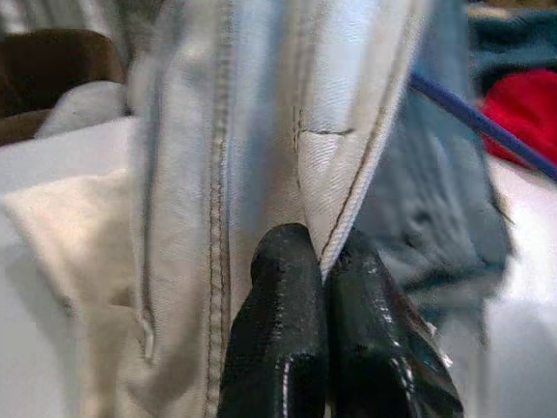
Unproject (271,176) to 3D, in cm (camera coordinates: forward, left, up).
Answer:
(10.8, 0.2, 0.9)

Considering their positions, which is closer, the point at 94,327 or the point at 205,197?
the point at 205,197

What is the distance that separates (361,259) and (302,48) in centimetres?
5.6

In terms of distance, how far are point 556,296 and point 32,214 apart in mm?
387

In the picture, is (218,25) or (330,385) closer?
(330,385)

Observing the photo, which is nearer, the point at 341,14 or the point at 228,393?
the point at 228,393

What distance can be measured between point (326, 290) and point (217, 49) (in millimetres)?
80

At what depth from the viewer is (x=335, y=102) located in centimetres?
8.8

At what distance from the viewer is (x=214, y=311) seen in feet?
0.370

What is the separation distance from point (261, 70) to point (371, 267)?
0.214 ft

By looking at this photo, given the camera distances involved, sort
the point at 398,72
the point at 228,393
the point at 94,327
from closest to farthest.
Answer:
the point at 228,393 < the point at 398,72 < the point at 94,327

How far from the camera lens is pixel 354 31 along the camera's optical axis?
91 millimetres

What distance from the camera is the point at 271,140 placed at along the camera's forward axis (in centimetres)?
10.8

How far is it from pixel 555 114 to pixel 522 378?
32.4cm

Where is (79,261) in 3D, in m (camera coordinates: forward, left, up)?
(0.279, 0.142, -0.037)

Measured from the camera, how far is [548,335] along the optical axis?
24.1 cm

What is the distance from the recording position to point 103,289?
0.266 m

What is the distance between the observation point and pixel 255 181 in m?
0.110

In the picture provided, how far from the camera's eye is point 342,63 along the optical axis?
0.295 feet

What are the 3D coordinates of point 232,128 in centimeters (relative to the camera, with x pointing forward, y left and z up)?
(11.3, 1.3, 2.3)

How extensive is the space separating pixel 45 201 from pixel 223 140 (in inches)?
10.27

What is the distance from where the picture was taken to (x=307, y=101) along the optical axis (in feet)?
0.302

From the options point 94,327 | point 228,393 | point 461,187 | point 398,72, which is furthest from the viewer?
point 94,327
